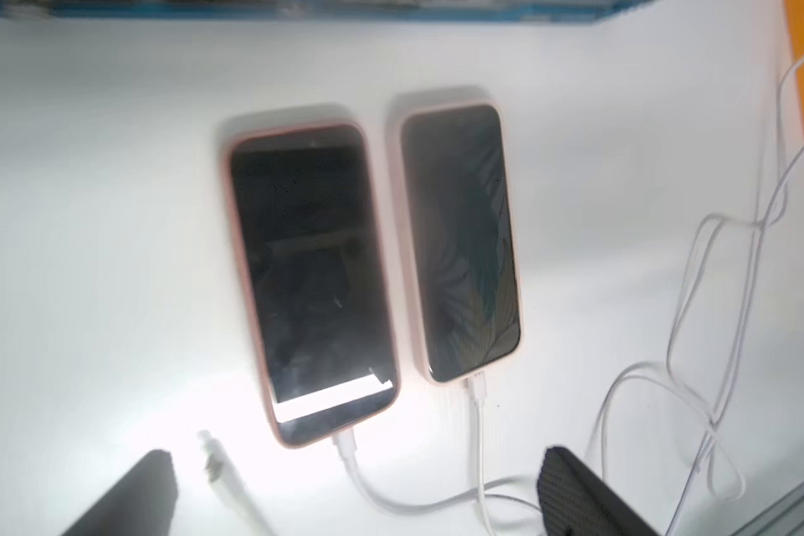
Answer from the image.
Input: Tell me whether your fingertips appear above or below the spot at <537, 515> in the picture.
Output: Above.
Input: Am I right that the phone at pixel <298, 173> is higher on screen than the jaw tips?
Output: Yes.
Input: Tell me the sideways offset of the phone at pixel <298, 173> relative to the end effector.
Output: Left by 2.8 cm.
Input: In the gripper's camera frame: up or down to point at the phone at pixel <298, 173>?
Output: Up.
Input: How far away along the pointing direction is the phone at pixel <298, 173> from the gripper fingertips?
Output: 13.6 cm.
